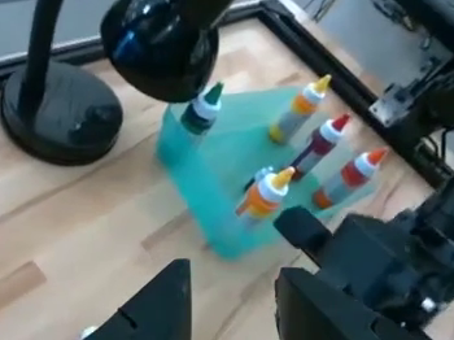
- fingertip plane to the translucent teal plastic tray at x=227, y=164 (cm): 37.3
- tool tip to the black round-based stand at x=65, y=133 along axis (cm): 30.1
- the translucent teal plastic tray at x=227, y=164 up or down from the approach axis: down
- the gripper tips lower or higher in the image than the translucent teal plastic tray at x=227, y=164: lower
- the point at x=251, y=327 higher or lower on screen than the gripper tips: lower
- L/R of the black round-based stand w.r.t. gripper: left
